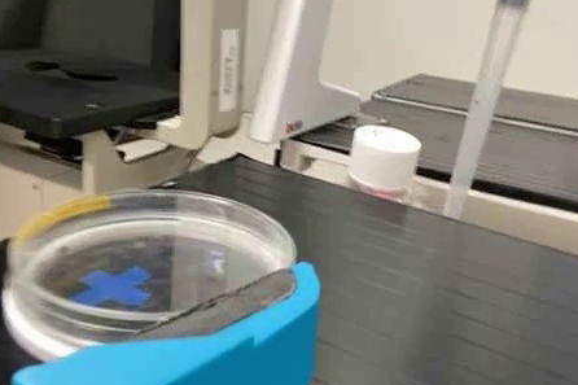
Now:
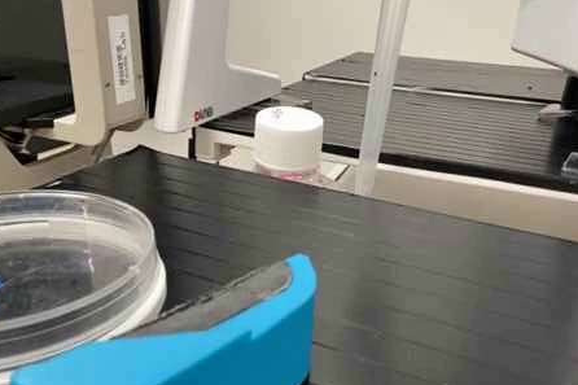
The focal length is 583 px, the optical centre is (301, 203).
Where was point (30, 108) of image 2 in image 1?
[139, 109]
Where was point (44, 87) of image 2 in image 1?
[148, 90]
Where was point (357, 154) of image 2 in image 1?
[445, 178]
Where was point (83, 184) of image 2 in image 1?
[197, 187]
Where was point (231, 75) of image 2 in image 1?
[321, 91]
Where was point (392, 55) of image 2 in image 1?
[494, 85]
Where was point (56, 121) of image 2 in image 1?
[159, 123]
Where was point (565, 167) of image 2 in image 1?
out of view
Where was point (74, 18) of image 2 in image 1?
[191, 28]
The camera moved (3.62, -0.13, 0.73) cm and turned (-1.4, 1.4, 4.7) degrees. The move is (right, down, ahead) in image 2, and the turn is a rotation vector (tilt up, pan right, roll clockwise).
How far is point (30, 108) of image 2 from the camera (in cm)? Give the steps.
Same point in image 1: (139, 109)
Lens distortion: small
Corrected for the turn = (139, 109) rotated by (1.4, -1.4, -4.7) degrees = (115, 108)
Parallax in x = 115 - 30 = 85 px
Pixels from centre = 115 - 301 = -186 px
Depth = (focal length × move right - pixels from centre × move ahead) / parallax = (583 × 3.62 - (-186) × 0.73) / 85 = (2110.46 - (-135.78)) / 85 = 2246.24 / 85 = 26.4 cm
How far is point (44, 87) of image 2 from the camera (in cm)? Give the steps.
Same point in image 1: (148, 90)
Lens distortion: small
Corrected for the turn = (148, 90) rotated by (1.4, -1.4, -4.7) degrees = (122, 88)
Parallax in x = 122 - 44 = 78 px
Pixels from centre = 122 - 301 = -179 px
Depth = (focal length × move right - pixels from centre × move ahead) / parallax = (583 × 3.62 - (-179) × 0.73) / 78 = (2110.46 - (-130.67)) / 78 = 2241.13 / 78 = 28.7 cm
